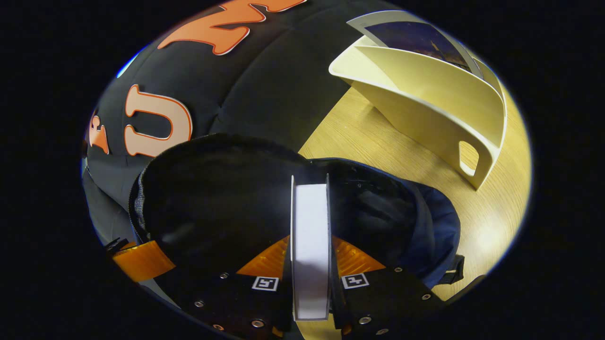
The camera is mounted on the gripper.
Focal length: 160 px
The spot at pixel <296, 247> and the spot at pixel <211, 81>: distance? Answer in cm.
Best guess: 41.0 cm.
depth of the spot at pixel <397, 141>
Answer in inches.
Looks like 9.7 in.
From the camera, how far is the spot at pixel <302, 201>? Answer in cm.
About 14.6 cm from the camera.
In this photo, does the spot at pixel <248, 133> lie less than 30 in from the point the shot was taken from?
Yes.
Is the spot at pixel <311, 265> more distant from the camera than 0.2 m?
No.
